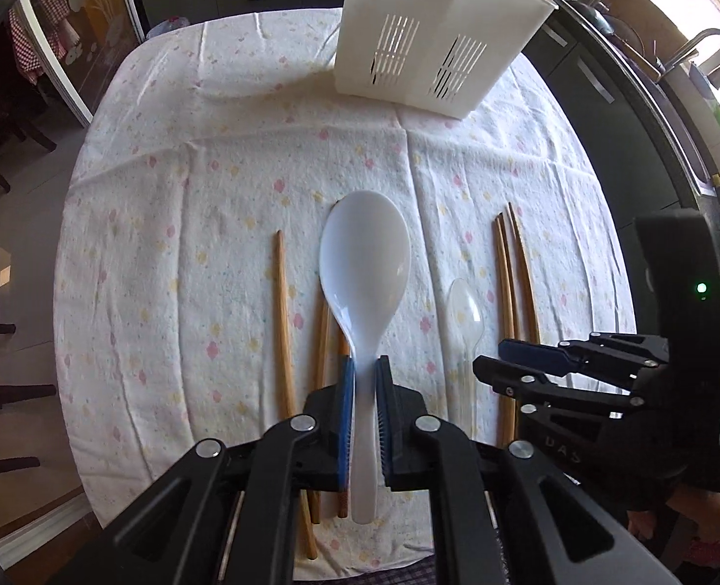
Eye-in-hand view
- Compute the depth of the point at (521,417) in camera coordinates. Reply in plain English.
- Relative to the camera, the point at (521,417) sits at a depth of 112mm.
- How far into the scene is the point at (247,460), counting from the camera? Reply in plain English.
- From where the picture was taken, the point at (247,460) is about 66mm away.
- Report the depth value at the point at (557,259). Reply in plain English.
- The image puts the point at (557,259) at a depth of 239mm.
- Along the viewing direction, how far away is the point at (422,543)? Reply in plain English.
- The point at (422,543) sits 171mm from the camera.
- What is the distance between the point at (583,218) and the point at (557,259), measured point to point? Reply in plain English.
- Measured point to point, the point at (583,218) and the point at (557,259) are 83mm apart.
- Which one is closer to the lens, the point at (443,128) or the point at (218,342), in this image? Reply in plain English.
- Between the point at (443,128) and the point at (218,342), the one more in the foreground is the point at (218,342).
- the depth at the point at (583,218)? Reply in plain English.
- The point at (583,218) is at a depth of 261mm.
